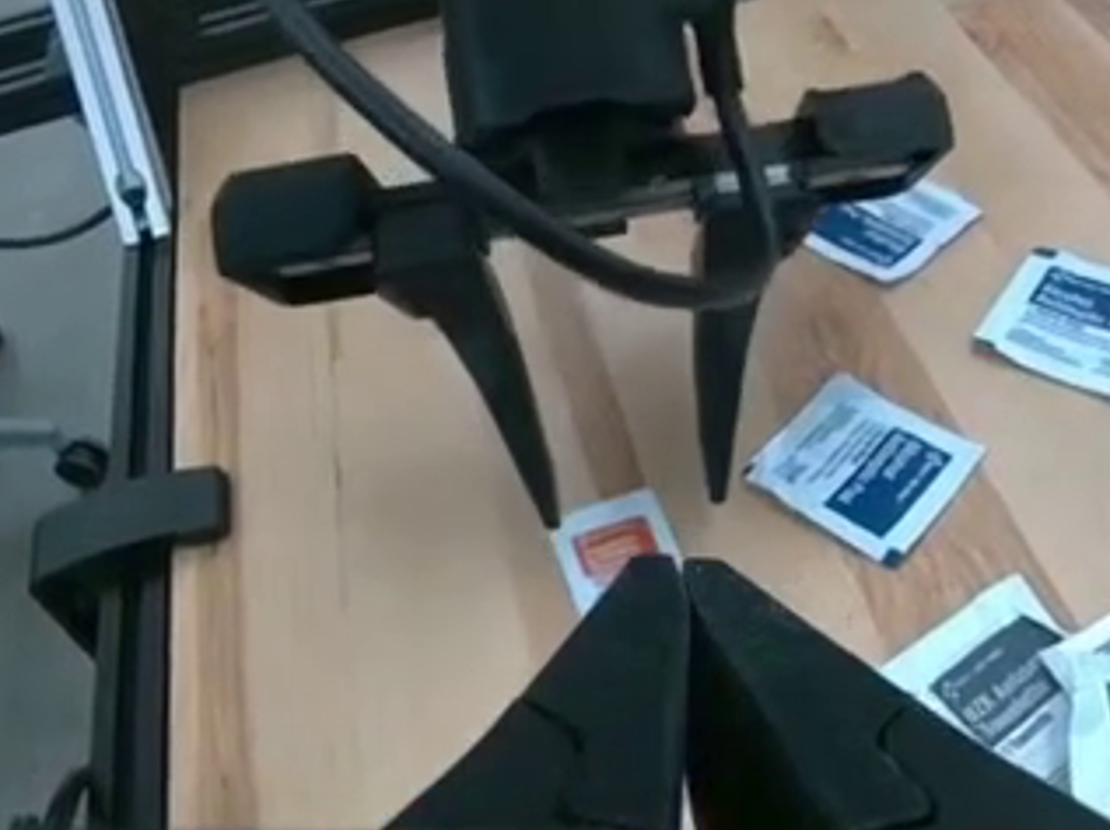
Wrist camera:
How wide must the gripper open to fit around the blue-marked packet @ (863, 467)?
4.9 centimeters
Find the depth of the blue-marked packet @ (863, 467).
32.0 centimeters
